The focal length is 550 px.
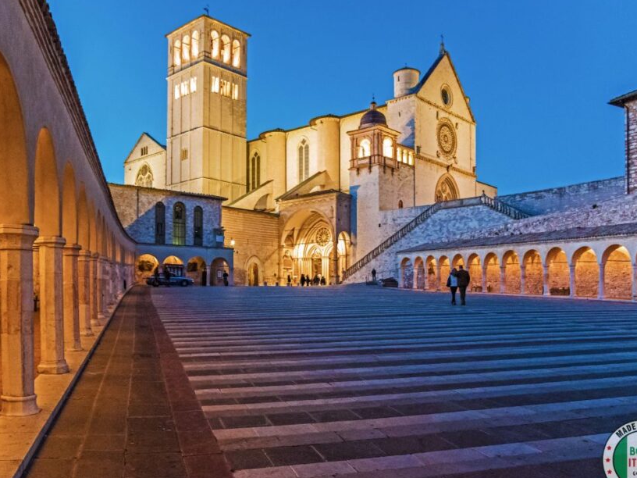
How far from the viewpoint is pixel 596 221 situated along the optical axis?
27.9m

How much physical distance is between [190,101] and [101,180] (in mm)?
42740

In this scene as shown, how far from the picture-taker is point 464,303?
69.3ft

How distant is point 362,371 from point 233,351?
271 cm

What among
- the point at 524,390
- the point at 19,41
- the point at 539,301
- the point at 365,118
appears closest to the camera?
the point at 19,41

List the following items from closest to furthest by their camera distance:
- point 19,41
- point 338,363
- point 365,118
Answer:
point 19,41, point 338,363, point 365,118

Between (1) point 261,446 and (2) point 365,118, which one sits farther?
(2) point 365,118

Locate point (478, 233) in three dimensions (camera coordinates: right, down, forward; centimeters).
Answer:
(1034, -33, 3606)

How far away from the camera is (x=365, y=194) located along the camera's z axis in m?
47.0

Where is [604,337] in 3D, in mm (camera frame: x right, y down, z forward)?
(5729, 1982, 11208)

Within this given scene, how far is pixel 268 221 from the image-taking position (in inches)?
2028

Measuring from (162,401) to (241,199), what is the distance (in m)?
49.2

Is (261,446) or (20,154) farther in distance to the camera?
(20,154)

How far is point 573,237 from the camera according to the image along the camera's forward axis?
86.8 ft

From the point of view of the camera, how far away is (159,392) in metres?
6.40

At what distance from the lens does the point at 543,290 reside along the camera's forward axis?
29.0 meters

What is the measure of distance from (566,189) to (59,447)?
37319 mm

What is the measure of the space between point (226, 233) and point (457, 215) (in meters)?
20.2

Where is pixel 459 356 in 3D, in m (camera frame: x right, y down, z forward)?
(2.26, 1.89, 8.88)

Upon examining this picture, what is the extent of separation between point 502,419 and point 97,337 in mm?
8152

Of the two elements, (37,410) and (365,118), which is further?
(365,118)

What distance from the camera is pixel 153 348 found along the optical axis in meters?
9.70

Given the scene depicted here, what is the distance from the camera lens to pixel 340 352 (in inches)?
364
